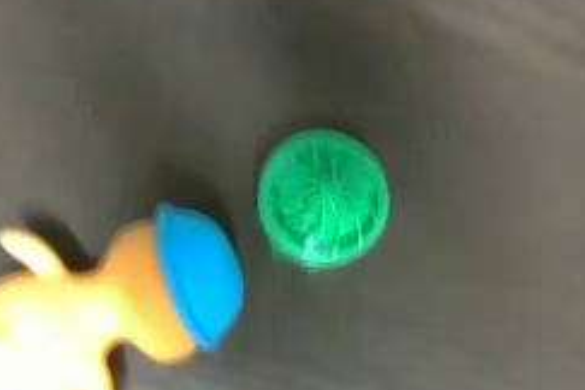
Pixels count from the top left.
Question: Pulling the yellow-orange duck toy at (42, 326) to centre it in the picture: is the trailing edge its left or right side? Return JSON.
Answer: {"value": "left"}

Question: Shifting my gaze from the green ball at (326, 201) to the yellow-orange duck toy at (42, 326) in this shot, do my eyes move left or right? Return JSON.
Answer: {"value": "left"}

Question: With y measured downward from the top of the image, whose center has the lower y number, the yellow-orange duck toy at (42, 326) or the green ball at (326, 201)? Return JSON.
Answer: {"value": "the green ball"}

